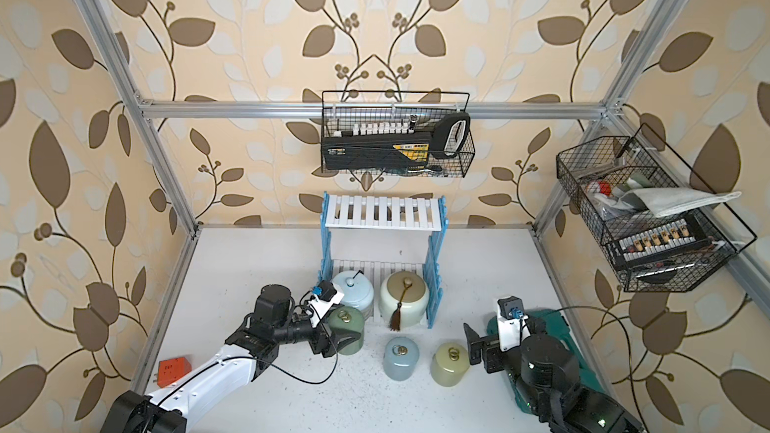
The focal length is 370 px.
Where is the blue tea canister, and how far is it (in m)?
(401, 354), 0.845 m
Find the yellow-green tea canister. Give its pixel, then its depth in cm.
(450, 361), 83.8 cm
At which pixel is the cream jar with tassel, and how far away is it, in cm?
(404, 296), 90.7 cm
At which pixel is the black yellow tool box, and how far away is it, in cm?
(365, 150), 84.3 cm
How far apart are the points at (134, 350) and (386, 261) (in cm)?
74.0
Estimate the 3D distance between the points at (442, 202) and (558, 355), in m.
0.480
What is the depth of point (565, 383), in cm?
49.3
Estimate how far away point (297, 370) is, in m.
0.918
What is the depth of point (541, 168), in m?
1.088
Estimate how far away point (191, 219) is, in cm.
123.5
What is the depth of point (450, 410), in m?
0.861
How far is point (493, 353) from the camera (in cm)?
62.9
